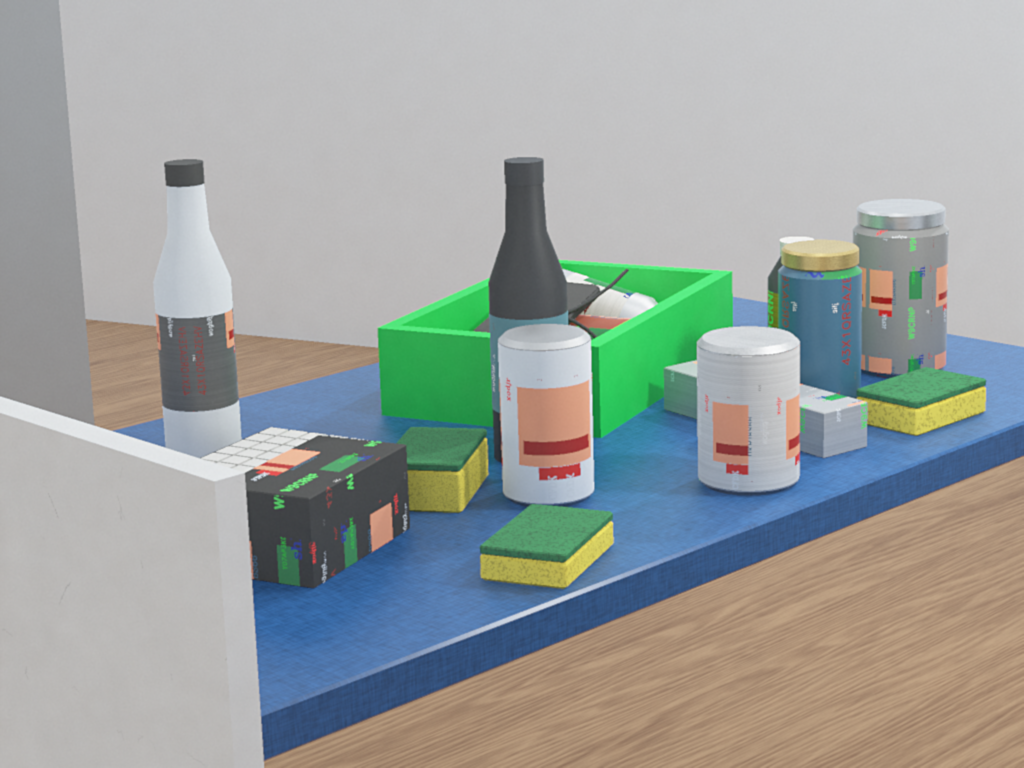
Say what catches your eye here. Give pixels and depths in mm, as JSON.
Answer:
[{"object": "sponge", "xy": [444, 467], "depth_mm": 1530}, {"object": "jar", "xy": [823, 312], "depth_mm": 1707}]

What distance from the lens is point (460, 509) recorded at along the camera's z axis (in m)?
1.537

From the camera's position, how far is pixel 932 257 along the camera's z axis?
1832 mm

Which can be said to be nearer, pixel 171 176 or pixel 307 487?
pixel 307 487

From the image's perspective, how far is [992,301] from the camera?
413.8cm

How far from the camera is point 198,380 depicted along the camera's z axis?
5.479ft

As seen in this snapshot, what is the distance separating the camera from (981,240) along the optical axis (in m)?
4.119

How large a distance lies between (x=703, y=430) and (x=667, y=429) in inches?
6.58

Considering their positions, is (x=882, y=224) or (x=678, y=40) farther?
(x=678, y=40)

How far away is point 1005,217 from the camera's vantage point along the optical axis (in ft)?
13.408

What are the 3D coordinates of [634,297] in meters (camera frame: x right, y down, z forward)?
(0.110, -0.078, 1.942)

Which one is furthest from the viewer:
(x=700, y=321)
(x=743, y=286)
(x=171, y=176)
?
(x=743, y=286)

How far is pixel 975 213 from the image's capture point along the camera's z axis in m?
4.112

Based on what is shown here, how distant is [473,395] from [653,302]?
0.260m

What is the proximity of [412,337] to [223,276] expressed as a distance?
178 millimetres

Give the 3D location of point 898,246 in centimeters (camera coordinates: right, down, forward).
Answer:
(32.7, -11.6, 182.5)

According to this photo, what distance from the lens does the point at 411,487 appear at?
1.539 metres

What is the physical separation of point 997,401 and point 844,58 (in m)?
2.475
